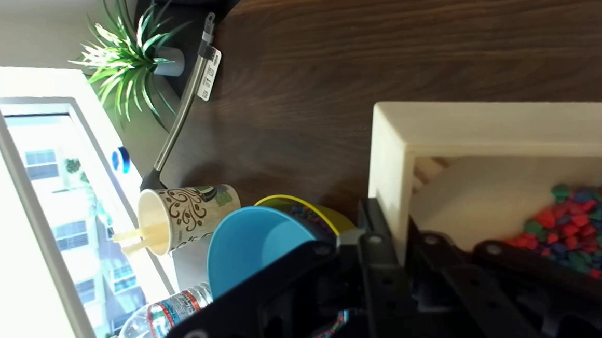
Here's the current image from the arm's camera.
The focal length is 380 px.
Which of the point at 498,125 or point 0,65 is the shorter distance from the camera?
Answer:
point at 498,125
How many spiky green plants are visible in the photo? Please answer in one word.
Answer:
One
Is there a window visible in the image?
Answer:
Yes, there is a window.
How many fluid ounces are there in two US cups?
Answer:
Two US cups contain 16 US fluid ounces.
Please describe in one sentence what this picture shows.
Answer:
A black gripper is seen near a pale box containing small red, green and blue pieces on a dark wooden surface, with cups, a plastic bottle, a spiky green plant and a bright window nearby.
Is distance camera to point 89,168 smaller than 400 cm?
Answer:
Yes.
